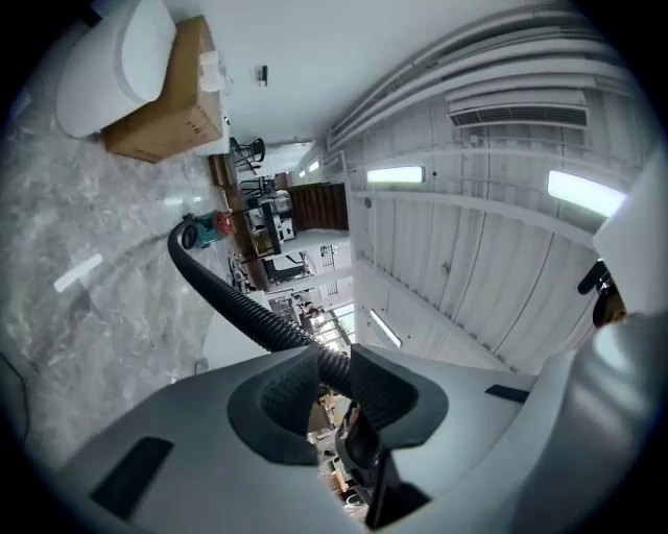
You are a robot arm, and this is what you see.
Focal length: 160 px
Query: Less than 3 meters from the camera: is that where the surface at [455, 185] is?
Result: yep
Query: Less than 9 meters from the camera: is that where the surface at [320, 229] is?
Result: yep
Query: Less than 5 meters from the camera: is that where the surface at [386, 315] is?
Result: yep
